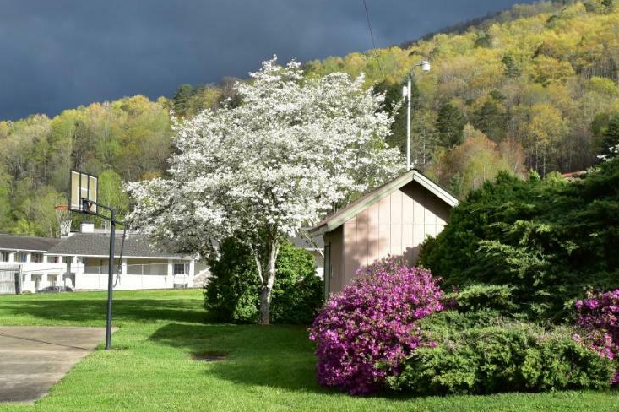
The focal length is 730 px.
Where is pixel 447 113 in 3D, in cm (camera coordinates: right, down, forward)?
(1334, -886, 7068)

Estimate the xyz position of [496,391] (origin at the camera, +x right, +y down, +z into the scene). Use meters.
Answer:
(2.29, 2.28, 8.79)

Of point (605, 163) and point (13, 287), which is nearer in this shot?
point (605, 163)

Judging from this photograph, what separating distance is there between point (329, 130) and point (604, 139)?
31.2 m

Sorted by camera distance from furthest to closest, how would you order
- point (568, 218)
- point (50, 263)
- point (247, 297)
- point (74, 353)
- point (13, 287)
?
point (50, 263)
point (13, 287)
point (247, 297)
point (74, 353)
point (568, 218)

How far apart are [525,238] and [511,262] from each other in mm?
455

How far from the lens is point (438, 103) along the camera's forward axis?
75928 millimetres

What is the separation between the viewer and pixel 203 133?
25.0 meters

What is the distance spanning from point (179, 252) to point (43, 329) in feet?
18.1

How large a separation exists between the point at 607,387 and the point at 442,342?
2.00 m

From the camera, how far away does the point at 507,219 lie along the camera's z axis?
1117 cm

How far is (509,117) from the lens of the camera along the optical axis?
71395 mm

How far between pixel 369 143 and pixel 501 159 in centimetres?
3699

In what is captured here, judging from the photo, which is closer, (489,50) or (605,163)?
(605,163)

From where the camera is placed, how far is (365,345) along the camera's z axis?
9446 mm

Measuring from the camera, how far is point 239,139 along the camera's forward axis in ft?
73.8

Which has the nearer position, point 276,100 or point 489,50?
point 276,100

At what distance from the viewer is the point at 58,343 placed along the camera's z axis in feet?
54.7

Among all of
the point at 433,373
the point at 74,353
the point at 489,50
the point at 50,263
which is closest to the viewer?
the point at 433,373

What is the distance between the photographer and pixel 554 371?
27.8ft

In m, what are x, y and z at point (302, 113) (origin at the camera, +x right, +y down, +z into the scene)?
(-0.24, -3.34, 26.68)

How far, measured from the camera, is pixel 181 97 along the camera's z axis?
79399 millimetres

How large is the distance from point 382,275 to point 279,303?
497 inches
